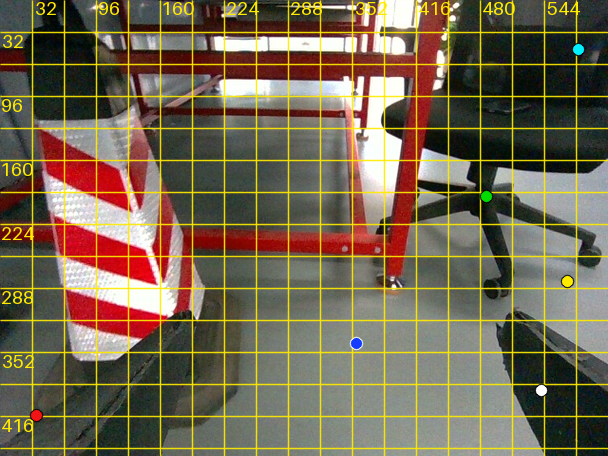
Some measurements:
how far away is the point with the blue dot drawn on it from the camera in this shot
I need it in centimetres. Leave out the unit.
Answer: 86.0
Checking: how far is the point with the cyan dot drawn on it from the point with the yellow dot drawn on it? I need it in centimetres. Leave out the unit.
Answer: 62.4
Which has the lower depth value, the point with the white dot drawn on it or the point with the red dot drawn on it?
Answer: point with the white dot drawn on it
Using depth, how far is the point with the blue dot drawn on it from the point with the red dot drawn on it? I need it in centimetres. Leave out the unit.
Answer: 62.9
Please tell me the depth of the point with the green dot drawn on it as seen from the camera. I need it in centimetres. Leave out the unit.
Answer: 111.4
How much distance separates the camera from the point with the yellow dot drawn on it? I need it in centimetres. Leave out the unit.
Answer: 105.0
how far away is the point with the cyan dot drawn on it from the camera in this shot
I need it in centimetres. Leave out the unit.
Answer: 100.8
